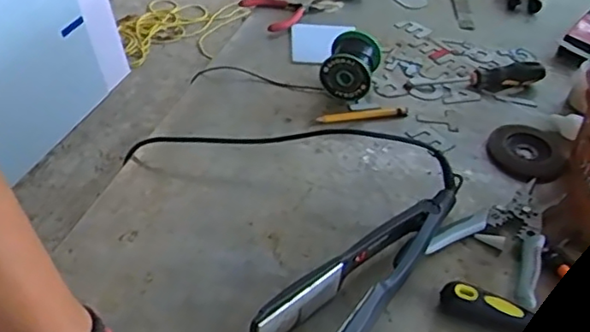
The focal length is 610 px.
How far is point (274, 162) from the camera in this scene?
0.731 m

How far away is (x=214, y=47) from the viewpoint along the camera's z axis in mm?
2370

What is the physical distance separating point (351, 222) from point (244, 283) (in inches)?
5.51

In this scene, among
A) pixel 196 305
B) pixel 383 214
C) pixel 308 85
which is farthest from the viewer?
pixel 308 85

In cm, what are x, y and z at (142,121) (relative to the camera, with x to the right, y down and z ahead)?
(-50.4, -14.8, 201.0)

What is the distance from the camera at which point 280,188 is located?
0.702 meters

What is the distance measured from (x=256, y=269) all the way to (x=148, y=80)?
1.592 m

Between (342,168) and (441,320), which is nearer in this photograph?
(441,320)

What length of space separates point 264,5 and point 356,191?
1.389ft

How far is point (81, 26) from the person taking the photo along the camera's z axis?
1.846m

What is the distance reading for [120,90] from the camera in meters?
2.047

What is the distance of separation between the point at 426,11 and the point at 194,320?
70.9cm

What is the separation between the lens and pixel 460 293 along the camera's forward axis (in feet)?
1.906

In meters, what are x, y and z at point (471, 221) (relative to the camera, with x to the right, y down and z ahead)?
(0.193, 0.060, 0.664)

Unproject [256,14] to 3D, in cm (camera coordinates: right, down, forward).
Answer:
(-6.0, -23.9, 96.5)

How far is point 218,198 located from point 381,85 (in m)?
0.321

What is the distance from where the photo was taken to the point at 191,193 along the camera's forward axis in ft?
2.224

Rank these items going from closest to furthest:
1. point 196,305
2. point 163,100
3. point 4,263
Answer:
point 4,263
point 196,305
point 163,100

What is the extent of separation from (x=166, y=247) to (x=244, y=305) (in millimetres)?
109

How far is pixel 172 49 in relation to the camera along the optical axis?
2.280 m

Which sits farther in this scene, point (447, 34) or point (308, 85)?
point (447, 34)

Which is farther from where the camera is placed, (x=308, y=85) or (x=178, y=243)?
(x=308, y=85)

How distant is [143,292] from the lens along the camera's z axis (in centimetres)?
58.0
